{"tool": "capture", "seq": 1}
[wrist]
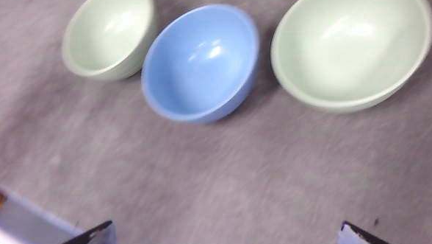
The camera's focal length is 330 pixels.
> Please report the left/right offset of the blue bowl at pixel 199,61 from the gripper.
3.6 centimeters left
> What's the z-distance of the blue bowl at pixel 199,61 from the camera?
approximately 41.7 centimeters
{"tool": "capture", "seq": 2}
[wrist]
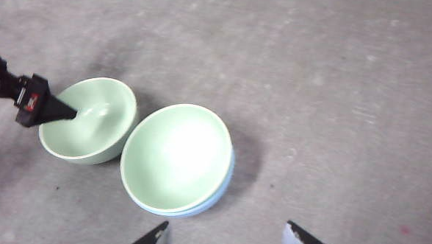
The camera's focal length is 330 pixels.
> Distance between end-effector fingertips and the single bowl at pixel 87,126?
approximately 43.5 centimeters
